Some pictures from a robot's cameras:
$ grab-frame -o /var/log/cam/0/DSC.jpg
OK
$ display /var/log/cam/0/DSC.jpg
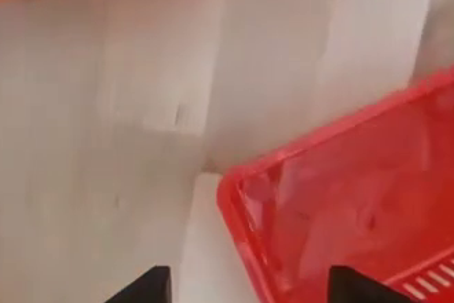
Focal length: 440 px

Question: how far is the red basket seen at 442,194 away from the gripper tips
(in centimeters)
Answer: 15.7

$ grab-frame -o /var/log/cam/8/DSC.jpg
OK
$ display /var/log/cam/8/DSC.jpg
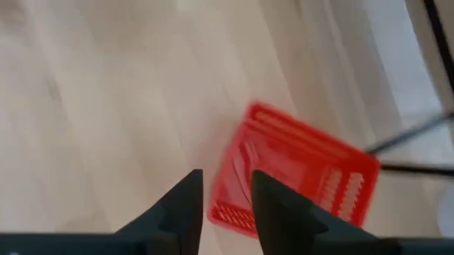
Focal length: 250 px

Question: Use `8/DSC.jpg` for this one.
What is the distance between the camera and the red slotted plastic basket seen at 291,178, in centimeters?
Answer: 29.1

